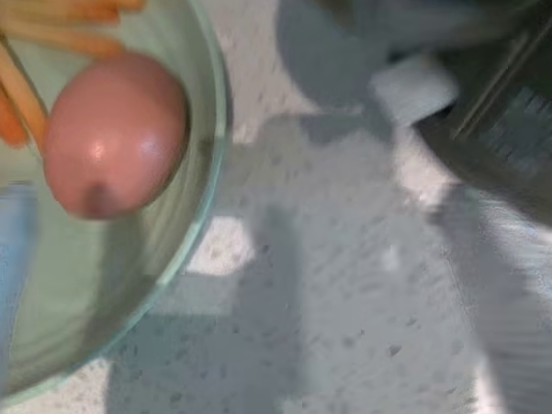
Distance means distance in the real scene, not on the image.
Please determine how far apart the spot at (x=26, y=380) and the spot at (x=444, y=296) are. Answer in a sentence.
A string stretched from the spot at (x=26, y=380) to the spot at (x=444, y=296) would measure 13.9 centimeters.

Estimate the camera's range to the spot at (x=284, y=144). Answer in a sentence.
The z-distance from the camera to the spot at (x=284, y=144) is 21.7 centimeters.

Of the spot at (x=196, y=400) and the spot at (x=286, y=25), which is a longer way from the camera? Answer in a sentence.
Of the two, the spot at (x=196, y=400) and the spot at (x=286, y=25), the farther is the spot at (x=286, y=25).

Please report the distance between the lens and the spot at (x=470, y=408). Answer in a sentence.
Relative to the camera, the spot at (x=470, y=408) sits at a depth of 18.6 centimeters.

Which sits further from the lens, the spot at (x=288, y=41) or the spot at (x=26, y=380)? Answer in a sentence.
Of the pair the spot at (x=26, y=380) and the spot at (x=288, y=41), the one farther out is the spot at (x=288, y=41).

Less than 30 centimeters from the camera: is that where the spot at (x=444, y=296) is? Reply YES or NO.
YES

